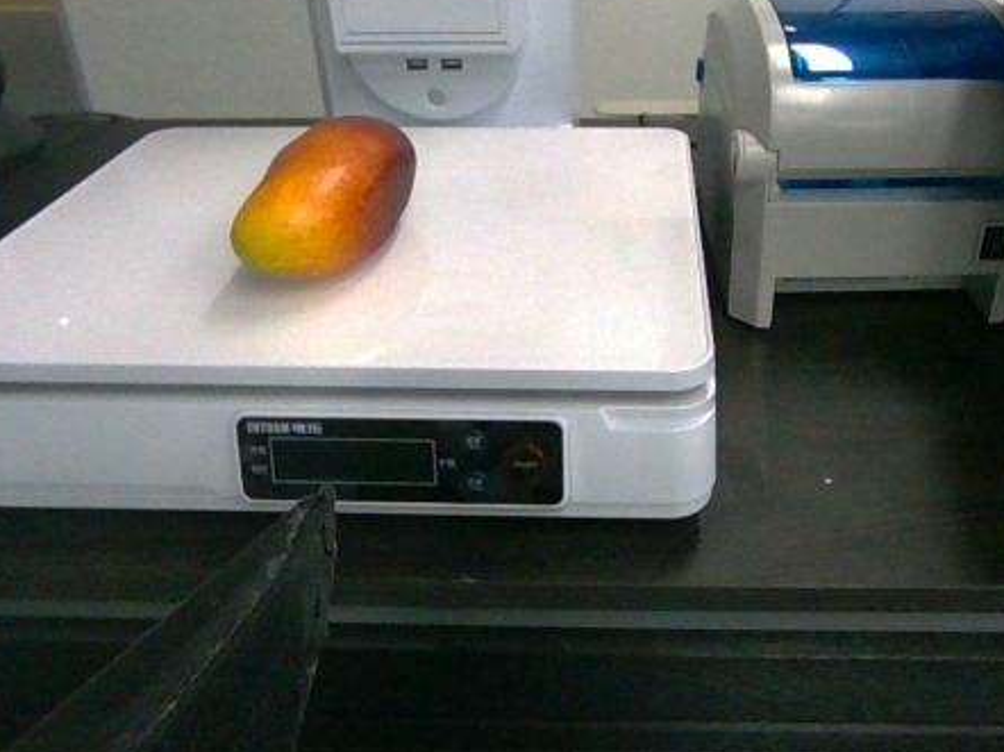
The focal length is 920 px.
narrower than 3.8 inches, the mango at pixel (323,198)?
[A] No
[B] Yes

B

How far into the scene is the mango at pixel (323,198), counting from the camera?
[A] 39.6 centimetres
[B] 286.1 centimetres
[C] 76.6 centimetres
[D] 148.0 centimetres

A

